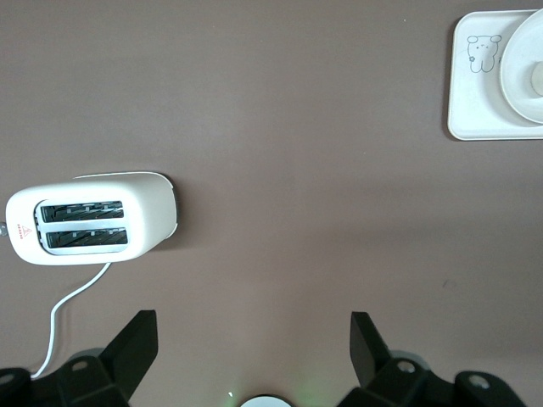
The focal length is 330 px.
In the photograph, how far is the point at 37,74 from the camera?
615mm

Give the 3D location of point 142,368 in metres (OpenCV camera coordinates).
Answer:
(-0.053, 0.066, 0.133)

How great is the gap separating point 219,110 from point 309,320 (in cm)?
46.1

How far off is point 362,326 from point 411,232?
0.571m

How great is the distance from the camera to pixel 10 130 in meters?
0.635

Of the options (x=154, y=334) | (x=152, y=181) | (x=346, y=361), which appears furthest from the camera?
(x=346, y=361)

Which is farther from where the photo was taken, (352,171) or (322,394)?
(322,394)

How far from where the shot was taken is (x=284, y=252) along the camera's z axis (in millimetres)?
665

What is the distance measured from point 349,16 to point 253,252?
47.6cm

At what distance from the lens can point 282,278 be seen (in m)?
0.675

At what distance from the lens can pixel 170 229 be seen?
0.616 metres

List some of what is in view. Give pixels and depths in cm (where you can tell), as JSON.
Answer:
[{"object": "plate", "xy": [519, 51], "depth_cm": 58.8}, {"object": "tray", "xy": [475, 93], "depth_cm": 60.1}, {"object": "bun", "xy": [536, 80]}]

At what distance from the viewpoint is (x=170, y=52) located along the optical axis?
60.3 centimetres

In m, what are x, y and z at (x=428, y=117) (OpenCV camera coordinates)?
(0.289, -0.169, 0.614)

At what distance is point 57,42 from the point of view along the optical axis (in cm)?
60.5

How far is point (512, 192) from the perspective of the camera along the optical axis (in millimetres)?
634

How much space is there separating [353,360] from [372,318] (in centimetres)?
58.4

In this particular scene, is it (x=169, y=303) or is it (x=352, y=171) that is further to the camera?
(x=169, y=303)
